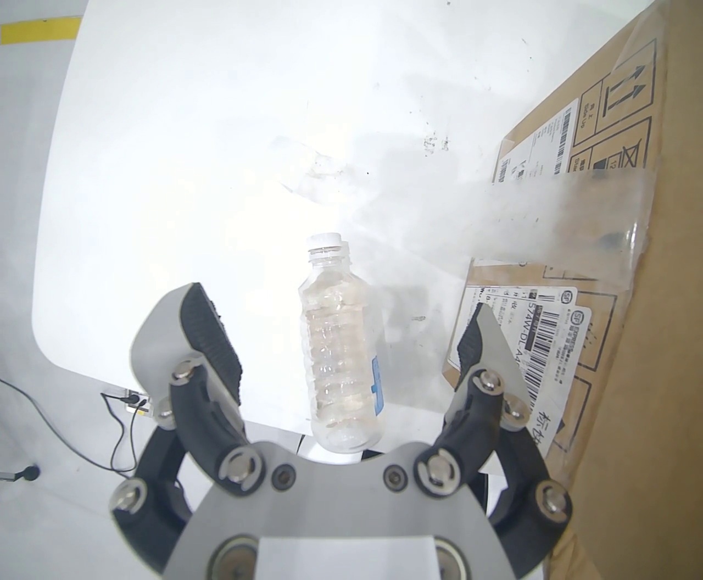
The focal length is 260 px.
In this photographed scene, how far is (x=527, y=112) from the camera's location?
23.5 centimetres

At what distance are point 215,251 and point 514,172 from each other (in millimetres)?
280

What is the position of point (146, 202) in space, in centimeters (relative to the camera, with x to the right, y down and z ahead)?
(-20.3, -9.4, 26.2)

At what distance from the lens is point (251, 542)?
1.85 inches

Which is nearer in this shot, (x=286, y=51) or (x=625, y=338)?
(x=625, y=338)

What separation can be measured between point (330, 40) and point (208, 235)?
0.223 m

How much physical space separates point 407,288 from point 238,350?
0.186m

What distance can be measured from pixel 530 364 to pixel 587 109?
14.6 centimetres

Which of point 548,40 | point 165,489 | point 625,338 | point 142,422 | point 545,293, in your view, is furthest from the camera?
point 142,422

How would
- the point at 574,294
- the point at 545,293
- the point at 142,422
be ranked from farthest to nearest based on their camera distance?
the point at 142,422 > the point at 545,293 > the point at 574,294

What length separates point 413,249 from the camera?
0.836ft

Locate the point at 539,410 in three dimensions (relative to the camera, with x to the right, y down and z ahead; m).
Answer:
(0.103, 0.061, 0.132)

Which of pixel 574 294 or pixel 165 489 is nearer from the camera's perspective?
pixel 165 489

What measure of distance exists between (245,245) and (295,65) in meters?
0.180

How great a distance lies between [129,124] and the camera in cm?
25.4

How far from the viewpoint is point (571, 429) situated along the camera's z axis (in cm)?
11.1

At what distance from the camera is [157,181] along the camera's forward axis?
25.9 centimetres

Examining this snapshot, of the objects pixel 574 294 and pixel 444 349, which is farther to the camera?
pixel 444 349

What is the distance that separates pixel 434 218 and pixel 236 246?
7.73 inches

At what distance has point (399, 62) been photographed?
23.7cm

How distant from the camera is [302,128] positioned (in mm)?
248

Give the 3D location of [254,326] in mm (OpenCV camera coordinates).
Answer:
(-91, 34, 271)

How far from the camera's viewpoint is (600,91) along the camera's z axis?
0.121 metres
